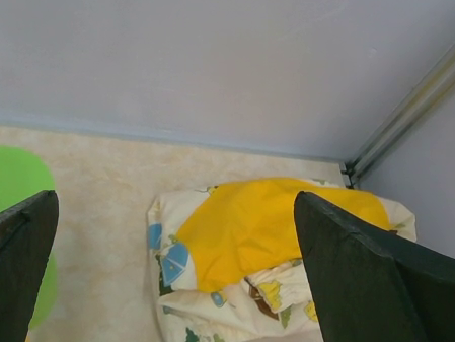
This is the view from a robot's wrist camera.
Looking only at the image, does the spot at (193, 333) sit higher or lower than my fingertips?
lower
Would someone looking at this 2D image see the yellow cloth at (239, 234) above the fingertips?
no
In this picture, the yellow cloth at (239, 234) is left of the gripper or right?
right
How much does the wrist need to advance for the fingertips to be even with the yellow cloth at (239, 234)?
14.7 cm
